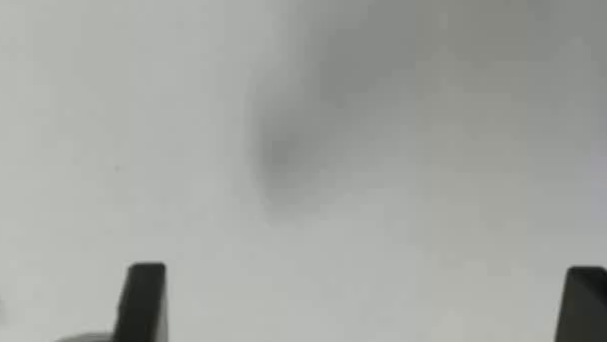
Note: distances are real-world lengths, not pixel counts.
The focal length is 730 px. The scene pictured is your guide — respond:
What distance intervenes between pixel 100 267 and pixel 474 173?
10.5 centimetres

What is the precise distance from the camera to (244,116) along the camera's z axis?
18.8cm

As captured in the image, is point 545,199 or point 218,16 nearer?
point 218,16

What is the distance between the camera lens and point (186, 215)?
19.1 cm

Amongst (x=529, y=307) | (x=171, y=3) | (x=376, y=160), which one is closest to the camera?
(x=171, y=3)

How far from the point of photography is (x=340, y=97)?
192 millimetres

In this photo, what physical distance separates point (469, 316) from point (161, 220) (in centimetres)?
9.6

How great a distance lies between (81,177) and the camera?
7.16 inches

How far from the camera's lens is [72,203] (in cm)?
18.3

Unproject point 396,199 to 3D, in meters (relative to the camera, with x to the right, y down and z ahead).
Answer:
(0.025, 0.008, 0.204)

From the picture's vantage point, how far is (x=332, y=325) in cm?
21.0

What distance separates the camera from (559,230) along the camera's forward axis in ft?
0.716

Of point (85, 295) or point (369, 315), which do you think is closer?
point (85, 295)

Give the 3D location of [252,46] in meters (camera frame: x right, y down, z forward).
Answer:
(-0.013, -0.031, 0.183)

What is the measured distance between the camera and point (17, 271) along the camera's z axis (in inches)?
7.25

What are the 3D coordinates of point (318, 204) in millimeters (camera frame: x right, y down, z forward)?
(4, 9, 199)

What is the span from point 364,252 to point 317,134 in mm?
37

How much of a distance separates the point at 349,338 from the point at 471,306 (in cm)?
3.7

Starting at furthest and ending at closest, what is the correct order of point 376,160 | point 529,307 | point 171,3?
point 529,307 → point 376,160 → point 171,3

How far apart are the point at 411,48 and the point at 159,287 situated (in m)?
0.094

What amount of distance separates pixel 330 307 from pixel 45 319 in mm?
79

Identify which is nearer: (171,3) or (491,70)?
(171,3)

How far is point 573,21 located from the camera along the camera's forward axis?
0.660ft
